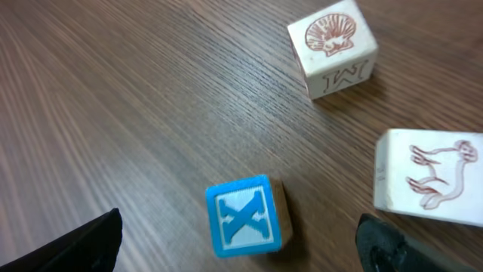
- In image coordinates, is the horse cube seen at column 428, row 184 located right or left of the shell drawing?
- Right.
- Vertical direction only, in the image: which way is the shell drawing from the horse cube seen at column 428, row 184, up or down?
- Up.
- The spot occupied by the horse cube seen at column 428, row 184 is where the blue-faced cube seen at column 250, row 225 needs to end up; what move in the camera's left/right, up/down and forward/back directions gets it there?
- Right 0.060 metres, up 0.020 metres, back 0.018 metres.
